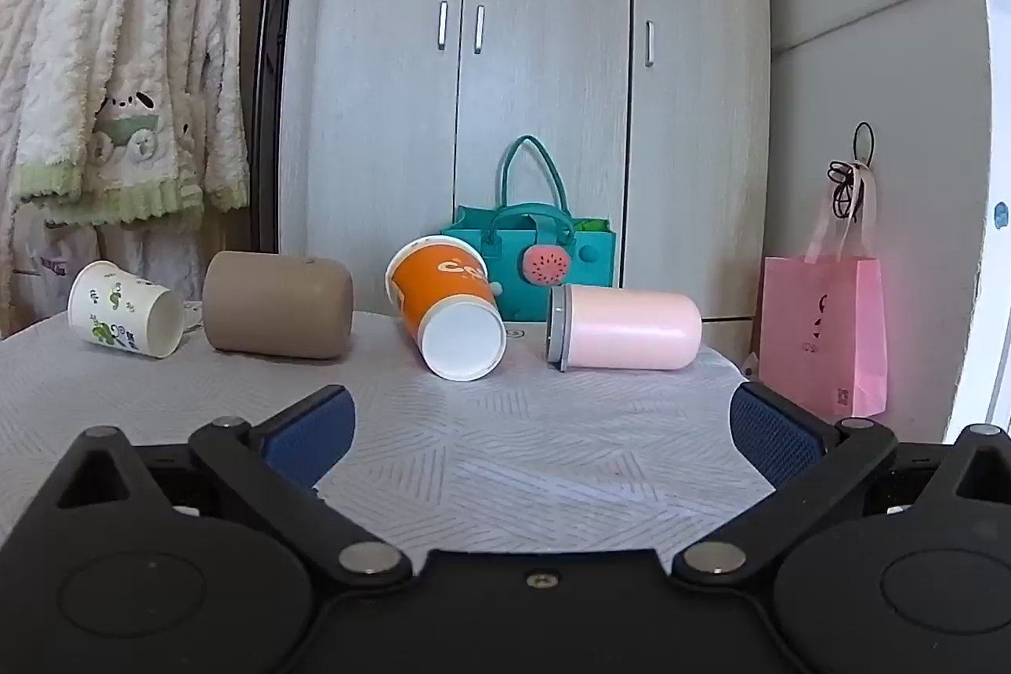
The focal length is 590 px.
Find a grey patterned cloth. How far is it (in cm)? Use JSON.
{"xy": [526, 458], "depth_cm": 28.8}
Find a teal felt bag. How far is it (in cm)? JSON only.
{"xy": [570, 250], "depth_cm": 96.5}
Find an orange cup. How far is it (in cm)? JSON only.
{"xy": [435, 278], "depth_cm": 42.4}
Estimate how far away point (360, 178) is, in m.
1.088
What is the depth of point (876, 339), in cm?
81.5
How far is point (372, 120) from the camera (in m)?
1.078
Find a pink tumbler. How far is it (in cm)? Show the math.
Position in the image: (596, 327)
Edge pixels: (547, 327), (701, 327)
Span in pixels = 701 − 547 = 154 px
Physical span ≈ 11.5 cm
Distance = focal length × physical span ÷ span in pixels = 590 × 11.5 ÷ 154 = 44.1 cm
